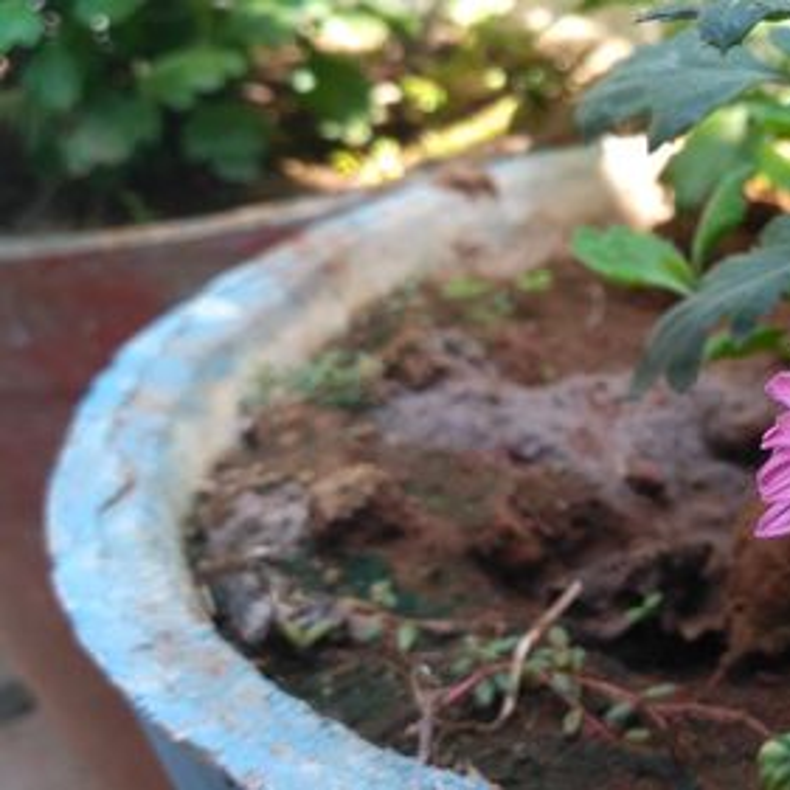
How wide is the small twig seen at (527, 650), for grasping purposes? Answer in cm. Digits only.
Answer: 0.2
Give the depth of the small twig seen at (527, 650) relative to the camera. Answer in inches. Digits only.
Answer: 16.5
